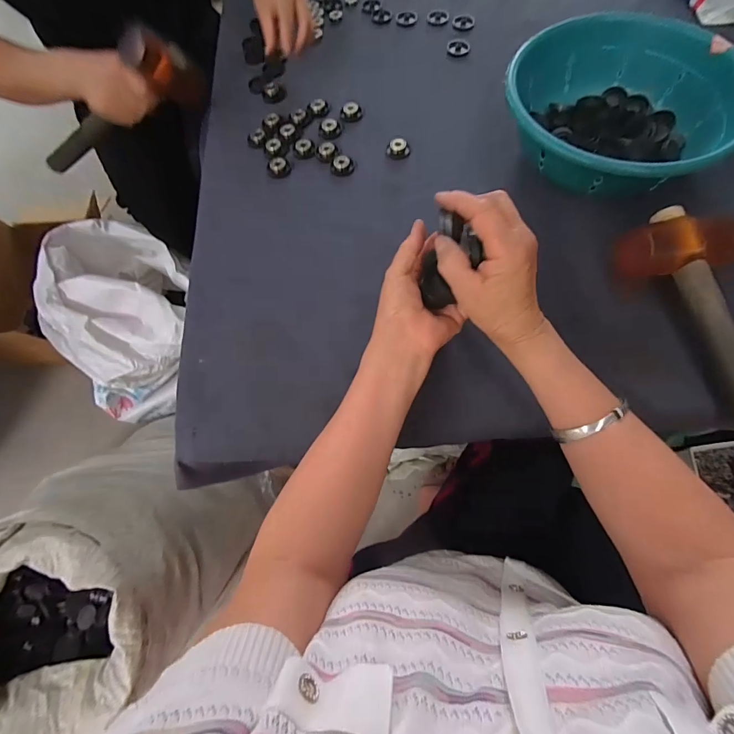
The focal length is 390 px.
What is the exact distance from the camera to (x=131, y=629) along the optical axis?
0.45 meters

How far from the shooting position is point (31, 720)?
480 millimetres

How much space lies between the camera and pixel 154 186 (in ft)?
2.50

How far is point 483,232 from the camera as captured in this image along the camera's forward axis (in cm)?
29.2

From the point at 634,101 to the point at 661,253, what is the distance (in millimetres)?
271

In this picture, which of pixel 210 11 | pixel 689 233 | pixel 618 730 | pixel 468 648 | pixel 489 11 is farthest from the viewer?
pixel 210 11

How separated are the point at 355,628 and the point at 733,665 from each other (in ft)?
0.66

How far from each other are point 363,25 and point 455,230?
61.0 cm

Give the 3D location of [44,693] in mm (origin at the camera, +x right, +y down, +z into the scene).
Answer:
(-412, 417, 496)

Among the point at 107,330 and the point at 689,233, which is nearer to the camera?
the point at 689,233

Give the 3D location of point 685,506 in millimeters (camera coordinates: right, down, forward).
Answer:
(213, 94, 260)

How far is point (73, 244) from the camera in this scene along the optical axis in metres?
0.84

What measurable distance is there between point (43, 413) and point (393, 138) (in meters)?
1.15

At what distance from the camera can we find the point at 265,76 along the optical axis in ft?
2.09

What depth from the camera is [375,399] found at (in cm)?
33.7

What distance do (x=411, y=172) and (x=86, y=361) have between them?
28.53 inches

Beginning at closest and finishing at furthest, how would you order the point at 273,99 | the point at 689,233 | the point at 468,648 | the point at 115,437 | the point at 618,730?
the point at 618,730 < the point at 468,648 < the point at 689,233 < the point at 273,99 < the point at 115,437

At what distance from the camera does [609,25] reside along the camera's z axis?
0.49 meters

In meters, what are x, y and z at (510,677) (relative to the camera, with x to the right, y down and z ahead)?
(0.073, 0.157, 0.197)

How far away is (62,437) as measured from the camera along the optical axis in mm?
1084

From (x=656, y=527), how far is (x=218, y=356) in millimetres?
424

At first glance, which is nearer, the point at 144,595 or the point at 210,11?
the point at 144,595

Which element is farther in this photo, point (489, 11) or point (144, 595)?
point (489, 11)
